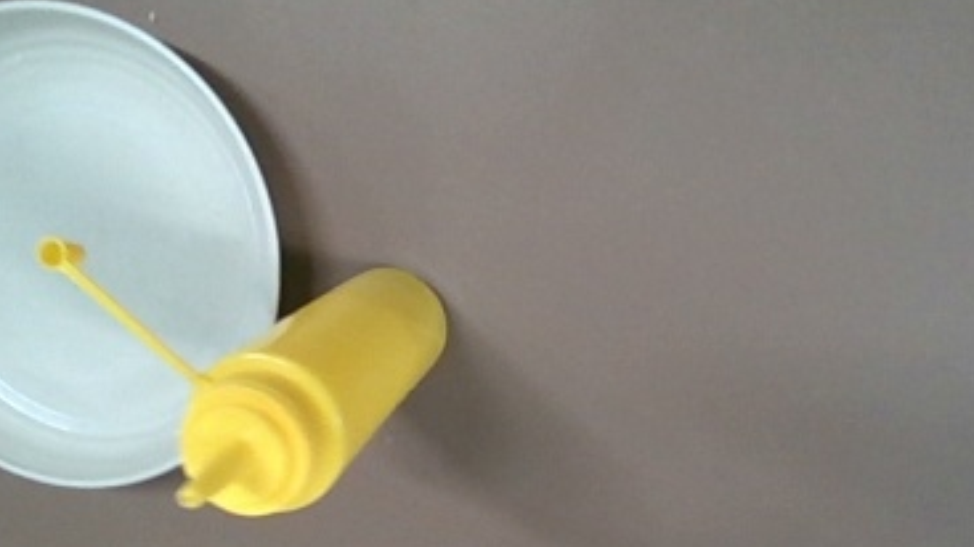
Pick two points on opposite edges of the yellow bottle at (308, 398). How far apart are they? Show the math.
Physical size ≈ 4.3 cm
Endpoints: (269, 339), (349, 461)
Size in the image = √((349 - 269)² + (461 - 339)²) = 146 px
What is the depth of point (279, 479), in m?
0.274
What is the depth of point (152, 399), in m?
0.438
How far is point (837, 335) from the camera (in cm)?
37.3
